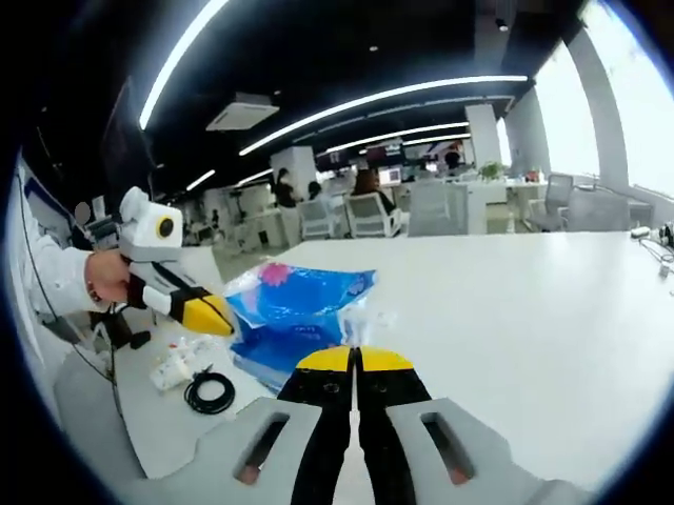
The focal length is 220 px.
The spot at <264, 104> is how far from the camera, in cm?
265.6 centimetres

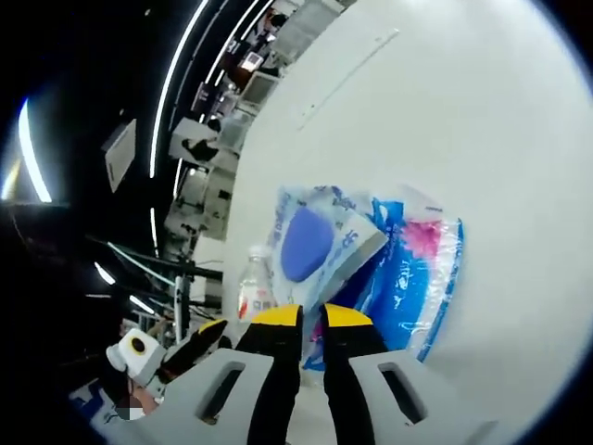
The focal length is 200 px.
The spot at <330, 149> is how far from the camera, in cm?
26.2 centimetres

